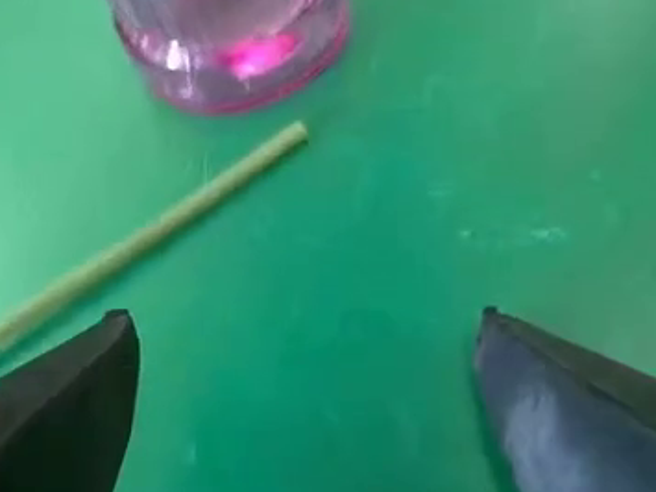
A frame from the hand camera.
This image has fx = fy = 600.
[request] How much left-right adjustment before the fingers are lined up with the thin green stem at x=74, y=282?
[reply] Left by 5.3 centimeters
[request] How far ahead of the fingertips is the thin green stem at x=74, y=282, measured along the gripper's pointing direction?
[reply] 3.5 centimeters
